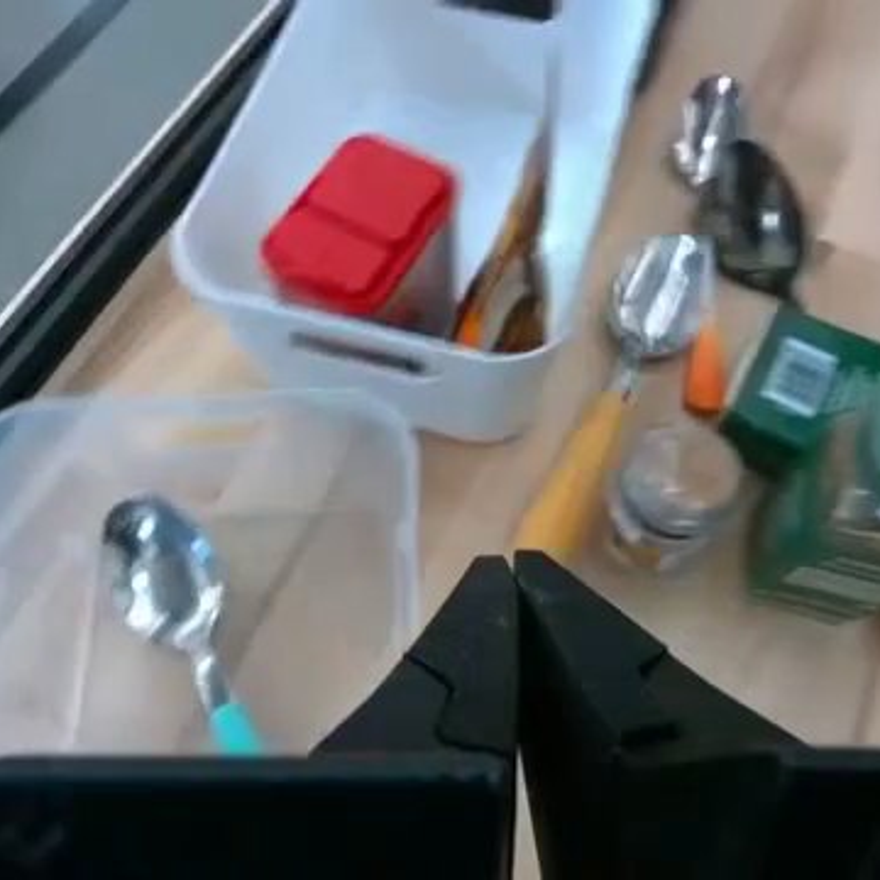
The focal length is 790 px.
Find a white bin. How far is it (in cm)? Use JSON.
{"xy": [416, 72], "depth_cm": 39.0}
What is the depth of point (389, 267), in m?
0.252
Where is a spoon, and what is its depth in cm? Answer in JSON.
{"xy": [162, 563], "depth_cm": 27.8}
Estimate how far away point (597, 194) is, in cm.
30.1
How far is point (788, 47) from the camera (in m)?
0.410
